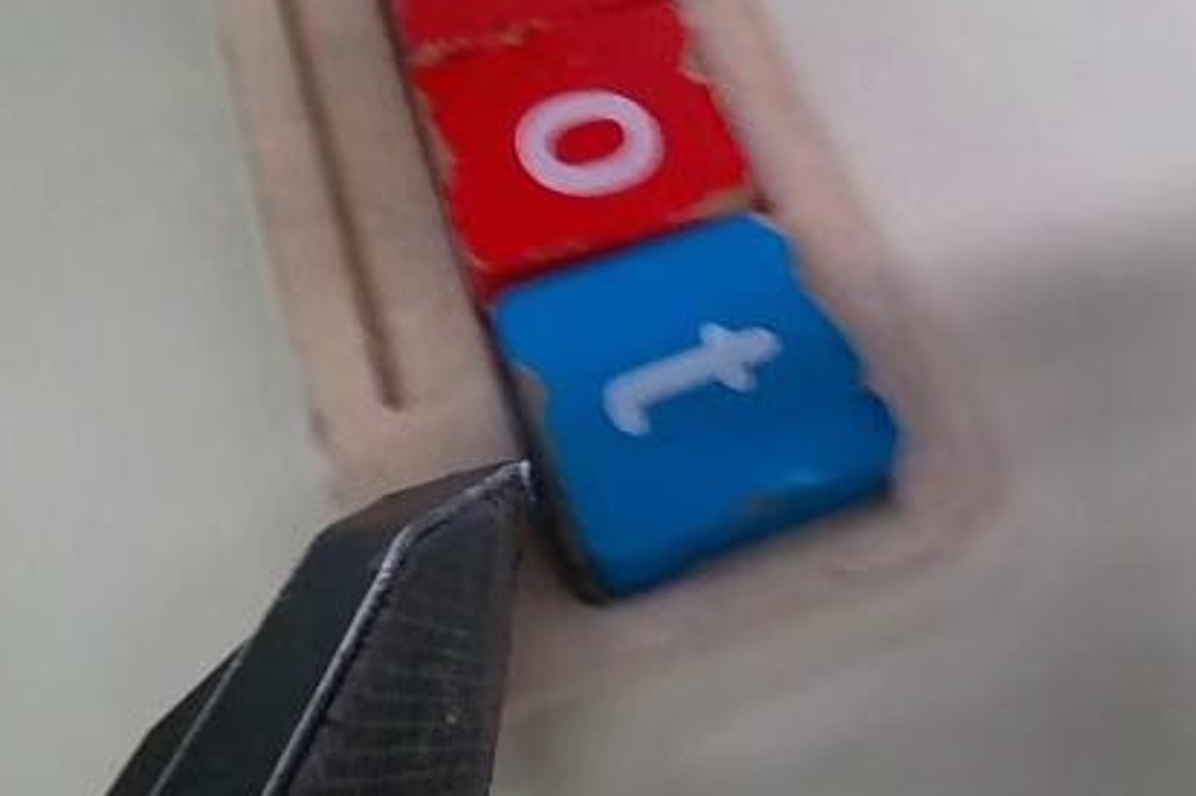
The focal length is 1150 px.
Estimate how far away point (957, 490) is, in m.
0.115
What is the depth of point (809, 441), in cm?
10.3
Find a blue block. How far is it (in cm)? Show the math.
Location: (710, 418)
Endpoints: (548, 451), (841, 333)
Apparent size = √((841 - 548)² + (451 - 333)²) = 316 px
Actual size ≈ 3.0 cm
Depth = focal length × actual size / apparent size = 1150 × 3.0 / 316 = 10.9 cm
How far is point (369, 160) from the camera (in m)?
0.125
